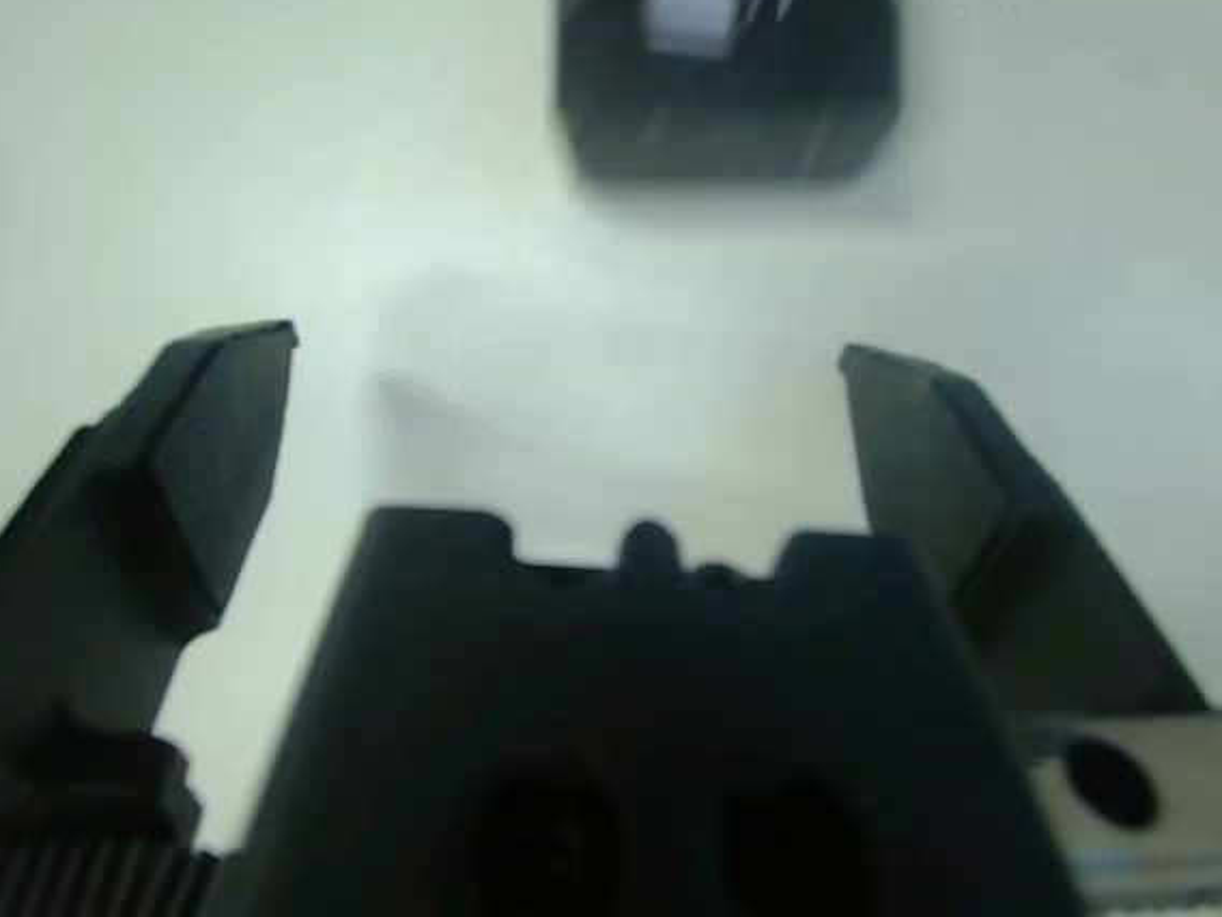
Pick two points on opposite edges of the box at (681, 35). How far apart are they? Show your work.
Physical size ≈ 6.1 cm
Endpoints: (560, 35), (898, 35)
Apparent size = 898 - 560 = 338 px
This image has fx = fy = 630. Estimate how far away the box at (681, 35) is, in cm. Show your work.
Distance from the camera = focal length * physical size / apparent size = 630 * 6.1 / 338 = 11.4 cm
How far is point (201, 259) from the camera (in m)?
0.15
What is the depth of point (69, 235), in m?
0.15
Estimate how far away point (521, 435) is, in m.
0.14
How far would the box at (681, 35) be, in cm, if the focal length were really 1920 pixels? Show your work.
Distance from the camera = focal length * physical size / apparent size = 1920 * 6.1 / 338 = 34.7 cm
